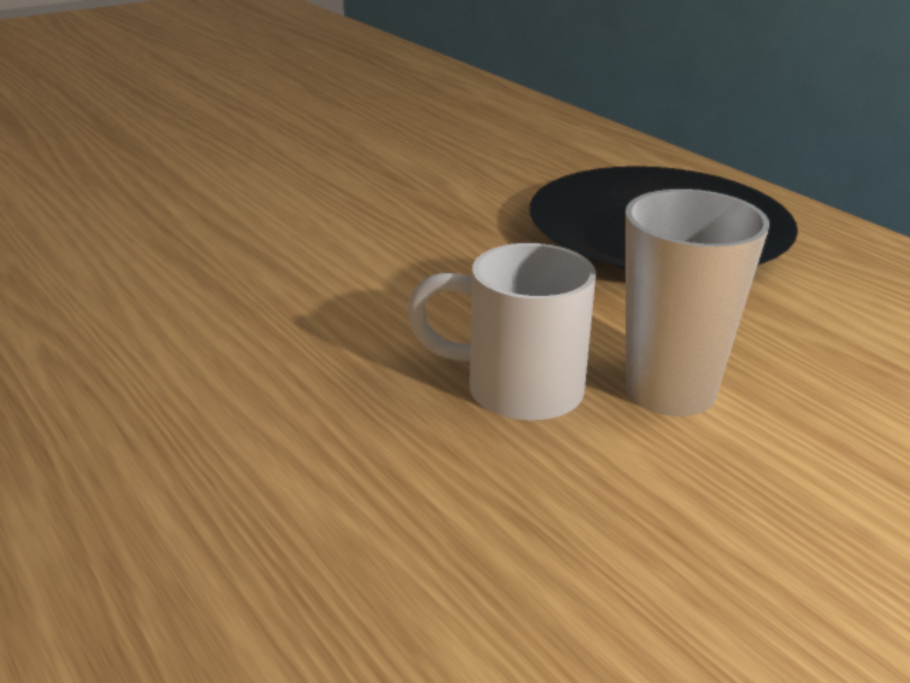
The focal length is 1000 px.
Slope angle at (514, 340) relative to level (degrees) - 90°
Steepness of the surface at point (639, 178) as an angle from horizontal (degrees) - 24°
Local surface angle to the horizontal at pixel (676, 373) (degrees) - 84°
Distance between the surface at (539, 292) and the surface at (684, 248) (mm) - 108 millimetres
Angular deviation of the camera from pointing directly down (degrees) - 59°
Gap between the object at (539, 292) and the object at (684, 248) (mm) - 16 millimetres
